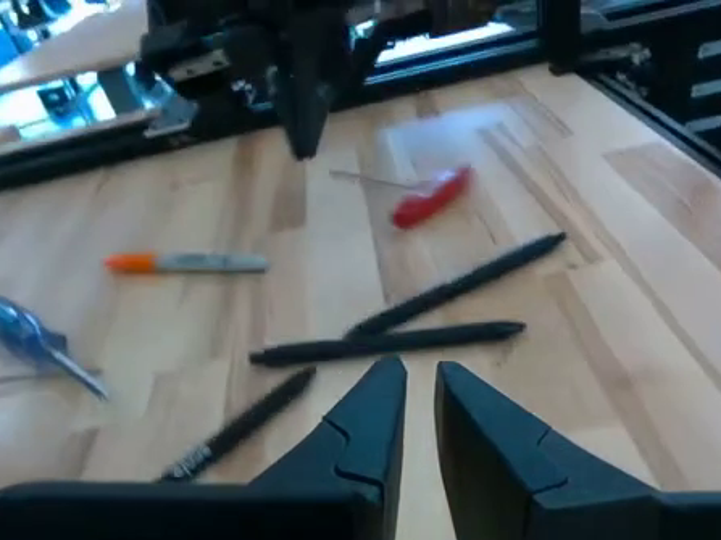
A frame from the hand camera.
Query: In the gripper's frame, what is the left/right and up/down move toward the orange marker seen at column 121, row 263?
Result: To center the orange marker seen at column 121, row 263 on the tool axis, the gripper moves 19.7 centimeters left and 5.5 centimeters down.
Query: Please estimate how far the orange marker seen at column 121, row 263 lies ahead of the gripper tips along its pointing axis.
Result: Along the tool axis, the orange marker seen at column 121, row 263 sits beyond the tool tip by 27.4 centimeters.
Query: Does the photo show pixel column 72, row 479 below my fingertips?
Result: Yes.
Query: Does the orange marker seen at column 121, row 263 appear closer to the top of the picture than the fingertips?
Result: Yes.
